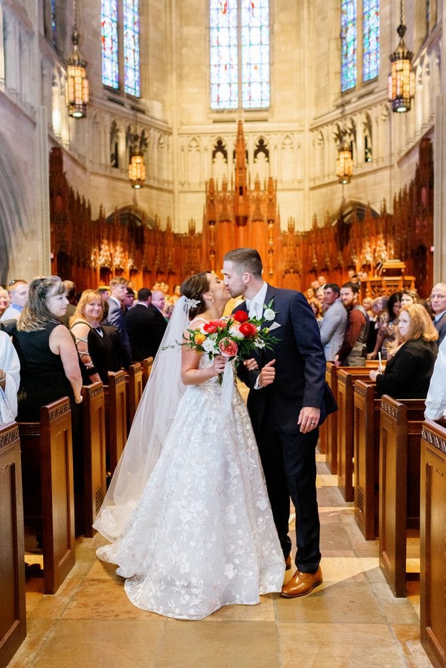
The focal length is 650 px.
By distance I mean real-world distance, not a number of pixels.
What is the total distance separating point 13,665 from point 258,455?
1455 millimetres

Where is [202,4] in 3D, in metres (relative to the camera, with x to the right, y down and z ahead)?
(-0.66, -10.44, 20.61)

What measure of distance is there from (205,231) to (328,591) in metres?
15.9

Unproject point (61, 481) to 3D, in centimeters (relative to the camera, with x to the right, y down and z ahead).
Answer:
(-87, 80, 351)

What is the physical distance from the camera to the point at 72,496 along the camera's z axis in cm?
375

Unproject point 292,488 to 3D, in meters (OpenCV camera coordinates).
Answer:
(0.35, 0.78, 3.29)

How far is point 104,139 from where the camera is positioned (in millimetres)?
18125

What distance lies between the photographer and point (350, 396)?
4.95 meters

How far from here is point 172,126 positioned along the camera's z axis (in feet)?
67.4

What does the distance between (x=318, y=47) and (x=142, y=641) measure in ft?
65.3

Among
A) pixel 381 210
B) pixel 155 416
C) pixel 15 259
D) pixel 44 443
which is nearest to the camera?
pixel 44 443

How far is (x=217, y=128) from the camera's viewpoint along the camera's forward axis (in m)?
20.6

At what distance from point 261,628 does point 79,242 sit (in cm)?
1267

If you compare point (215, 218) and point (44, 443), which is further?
point (215, 218)

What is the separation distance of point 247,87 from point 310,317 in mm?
19313

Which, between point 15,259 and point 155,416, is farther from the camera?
point 15,259

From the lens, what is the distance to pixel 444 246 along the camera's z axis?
11.9 metres

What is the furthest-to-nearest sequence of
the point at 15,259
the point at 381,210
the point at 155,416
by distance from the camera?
the point at 381,210
the point at 15,259
the point at 155,416

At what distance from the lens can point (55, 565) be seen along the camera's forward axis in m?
3.36

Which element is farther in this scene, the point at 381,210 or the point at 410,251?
the point at 381,210

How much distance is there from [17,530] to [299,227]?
59.5 ft

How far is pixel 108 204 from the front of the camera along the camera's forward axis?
1822cm

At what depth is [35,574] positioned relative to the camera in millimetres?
3604
